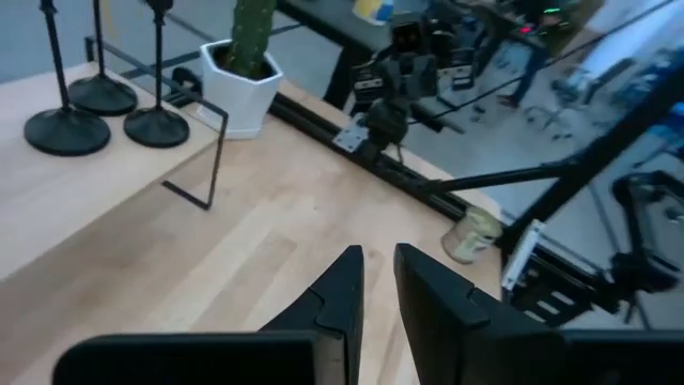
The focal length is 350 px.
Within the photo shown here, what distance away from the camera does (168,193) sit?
53.0 centimetres

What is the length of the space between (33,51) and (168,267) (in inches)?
87.63

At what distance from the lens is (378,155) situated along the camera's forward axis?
0.784m

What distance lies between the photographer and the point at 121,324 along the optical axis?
381mm

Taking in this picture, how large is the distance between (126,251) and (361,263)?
17.83 inches

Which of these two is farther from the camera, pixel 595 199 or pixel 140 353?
pixel 595 199

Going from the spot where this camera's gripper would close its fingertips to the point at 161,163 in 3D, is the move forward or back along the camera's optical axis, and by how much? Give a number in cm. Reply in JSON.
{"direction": "forward", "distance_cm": 26.2}

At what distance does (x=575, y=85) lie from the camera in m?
4.371

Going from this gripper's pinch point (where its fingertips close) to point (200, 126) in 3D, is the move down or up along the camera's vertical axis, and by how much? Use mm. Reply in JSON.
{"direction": "up", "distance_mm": 107}

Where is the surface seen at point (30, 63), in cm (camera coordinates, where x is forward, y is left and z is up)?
(179.5, 164.6, 69.4)

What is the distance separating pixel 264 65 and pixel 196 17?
8.568 feet

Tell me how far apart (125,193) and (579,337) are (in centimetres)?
37.8

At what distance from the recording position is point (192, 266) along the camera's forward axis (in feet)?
1.514

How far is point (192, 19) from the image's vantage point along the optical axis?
2.700m

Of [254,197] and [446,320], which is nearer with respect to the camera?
[446,320]

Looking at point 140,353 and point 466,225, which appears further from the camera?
point 466,225

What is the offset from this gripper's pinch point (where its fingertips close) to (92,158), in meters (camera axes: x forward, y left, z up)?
(0.232, 0.262, 0.056)

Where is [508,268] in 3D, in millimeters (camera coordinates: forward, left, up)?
(699, -332, -148)

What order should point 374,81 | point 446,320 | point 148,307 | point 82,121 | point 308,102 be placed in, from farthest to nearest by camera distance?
point 308,102 → point 374,81 → point 148,307 → point 82,121 → point 446,320

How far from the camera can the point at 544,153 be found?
12.336ft

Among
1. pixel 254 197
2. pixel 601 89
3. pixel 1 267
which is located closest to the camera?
pixel 1 267

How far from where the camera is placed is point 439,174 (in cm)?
87.9

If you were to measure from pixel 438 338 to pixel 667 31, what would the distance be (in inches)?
210.87

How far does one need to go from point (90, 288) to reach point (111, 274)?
2.6cm

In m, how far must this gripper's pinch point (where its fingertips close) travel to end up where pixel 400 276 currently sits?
0.013

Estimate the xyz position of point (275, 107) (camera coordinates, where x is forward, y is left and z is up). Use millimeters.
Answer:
(790, 159, 203)

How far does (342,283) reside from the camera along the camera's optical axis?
0.077 meters
